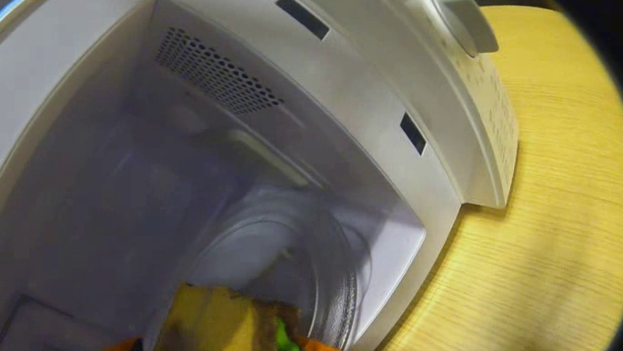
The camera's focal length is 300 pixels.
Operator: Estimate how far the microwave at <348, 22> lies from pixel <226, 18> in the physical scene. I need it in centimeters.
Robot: 4.6 centimeters
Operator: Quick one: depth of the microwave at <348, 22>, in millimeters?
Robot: 99 millimeters
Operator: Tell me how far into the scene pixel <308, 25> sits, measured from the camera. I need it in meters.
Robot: 0.097 meters
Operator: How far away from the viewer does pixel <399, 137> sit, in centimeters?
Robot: 12.4 centimeters
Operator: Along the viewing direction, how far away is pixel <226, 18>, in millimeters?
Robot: 79 millimeters
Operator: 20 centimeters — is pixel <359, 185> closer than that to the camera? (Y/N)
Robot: Y
